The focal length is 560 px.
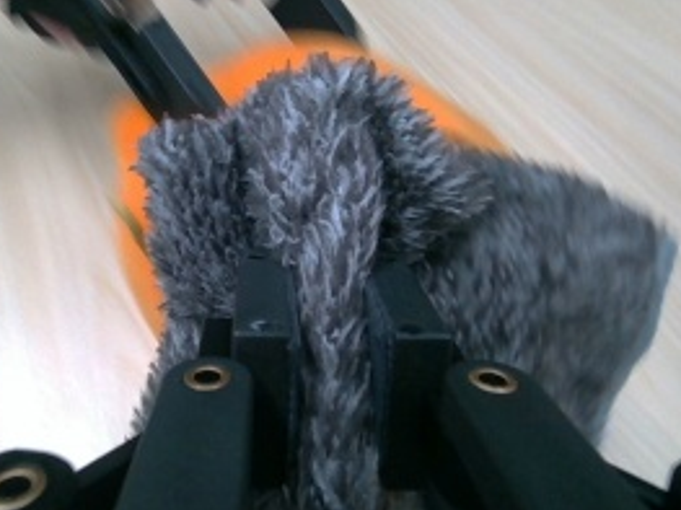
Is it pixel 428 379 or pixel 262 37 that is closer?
pixel 428 379

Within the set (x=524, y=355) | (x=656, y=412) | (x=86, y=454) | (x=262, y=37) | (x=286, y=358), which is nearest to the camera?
(x=286, y=358)

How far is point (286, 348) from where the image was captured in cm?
7.1

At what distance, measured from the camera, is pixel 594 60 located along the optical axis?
0.33 meters

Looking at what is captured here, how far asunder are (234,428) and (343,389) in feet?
0.07

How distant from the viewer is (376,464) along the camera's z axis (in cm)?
7.8

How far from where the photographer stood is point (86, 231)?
0.779ft

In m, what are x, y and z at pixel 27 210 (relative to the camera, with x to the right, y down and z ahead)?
(-0.144, -0.020, 0.242)

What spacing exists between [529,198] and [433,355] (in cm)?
4.3

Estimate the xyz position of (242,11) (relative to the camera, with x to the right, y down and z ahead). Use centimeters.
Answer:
(-6.2, -15.4, 34.7)

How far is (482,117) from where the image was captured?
297mm

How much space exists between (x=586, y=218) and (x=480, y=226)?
0.066 ft

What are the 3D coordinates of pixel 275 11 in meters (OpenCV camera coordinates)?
(-0.025, -0.092, 0.211)

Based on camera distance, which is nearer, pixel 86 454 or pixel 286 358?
pixel 286 358

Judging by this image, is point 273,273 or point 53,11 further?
point 53,11

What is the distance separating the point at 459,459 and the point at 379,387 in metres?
0.01

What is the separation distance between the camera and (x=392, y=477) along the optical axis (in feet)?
0.25

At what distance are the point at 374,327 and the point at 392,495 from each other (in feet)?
0.08

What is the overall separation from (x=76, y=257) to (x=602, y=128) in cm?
25.8

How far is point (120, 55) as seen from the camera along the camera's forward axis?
158mm

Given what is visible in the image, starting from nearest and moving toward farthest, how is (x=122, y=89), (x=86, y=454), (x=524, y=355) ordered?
(x=524, y=355), (x=86, y=454), (x=122, y=89)

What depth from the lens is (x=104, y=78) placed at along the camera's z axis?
0.30 m

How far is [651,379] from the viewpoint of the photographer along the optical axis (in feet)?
0.71
